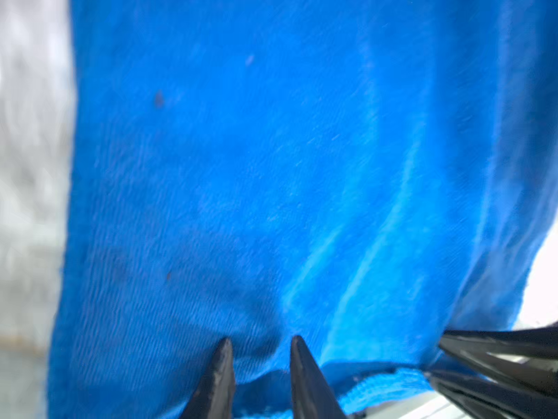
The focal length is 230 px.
(1) How far does the camera sit from the point at column 271, row 78? Answer in a sentence.
Solution: The point at column 271, row 78 sits about 0.071 meters away.
(2) More than 0.2 meters between the camera and the point at column 181, row 304? (yes/no)
Solution: no
(3) Find the distance between the point at column 340, row 188 and the point at column 336, row 336. Tell me briefly.
Solution: Estimated: 0.070 meters.
(4) How far is the point at column 378, row 35 from me, looking through this camera? Tell me briefly.
Solution: Depth: 0.082 meters.
(5) I want to know how far the point at column 447, row 256 is from the camera. Answer in a sentence.
Solution: I'd estimate 0.130 meters.
(6) Which is the more faraway one, the point at column 340, row 188 or the point at column 257, row 18? Tell me briefly.
Solution: Probably the point at column 340, row 188.
(7) what is distance between the point at column 271, row 78 and the point at column 181, row 304
Tell me briefly.
Solution: Close to 0.075 meters.
(8) Camera distance of the point at column 336, row 336? Answer in a sentence.
Solution: The depth is 0.116 meters.
